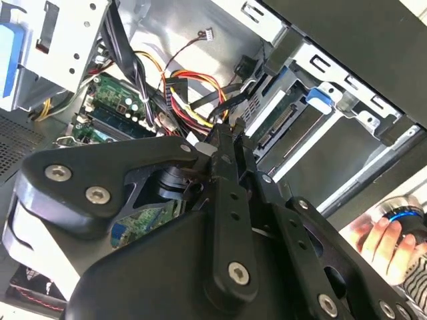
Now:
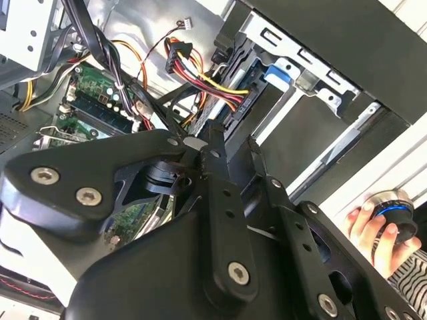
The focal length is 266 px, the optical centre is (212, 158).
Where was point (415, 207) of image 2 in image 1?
[425, 211]
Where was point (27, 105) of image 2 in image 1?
[43, 115]
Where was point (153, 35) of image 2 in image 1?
[171, 45]
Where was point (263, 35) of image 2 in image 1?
[312, 61]
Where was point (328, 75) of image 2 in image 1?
[372, 99]
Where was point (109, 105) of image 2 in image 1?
[128, 115]
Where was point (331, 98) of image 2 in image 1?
[370, 120]
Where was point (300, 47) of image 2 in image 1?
[348, 74]
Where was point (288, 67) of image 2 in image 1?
[331, 90]
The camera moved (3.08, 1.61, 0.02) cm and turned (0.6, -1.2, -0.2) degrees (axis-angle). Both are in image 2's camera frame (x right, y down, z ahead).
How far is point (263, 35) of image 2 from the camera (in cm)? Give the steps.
Same point in image 1: (312, 61)
Lens distortion: small
Without the rotation = (312, 61) rotated by (-0.6, 1.2, 0.2) degrees = (318, 64)
Parallax in x = 318 − 263 = 55 px
Pixels from centre = 318 − 212 = 106 px
Depth = (focal length × move right − pixels from centre × move ahead) / parallax = (266 × 3.08 − 106 × 0.02) / 55 = (819.28 − 2.12) / 55 = 817.16 / 55 = 14.9 cm
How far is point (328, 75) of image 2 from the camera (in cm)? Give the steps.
Same point in image 1: (372, 99)
Lens distortion: small
Without the rotation = (372, 99) rotated by (-0.6, 1.2, 0.2) degrees = (380, 102)
Parallax in x = 380 − 328 = 52 px
Pixels from centre = 380 − 212 = 168 px
Depth = (focal length × move right − pixels from centre × move ahead) / parallax = (266 × 3.08 − 168 × 0.02) / 52 = (819.28 − 3.36) / 52 = 815.92 / 52 = 15.7 cm
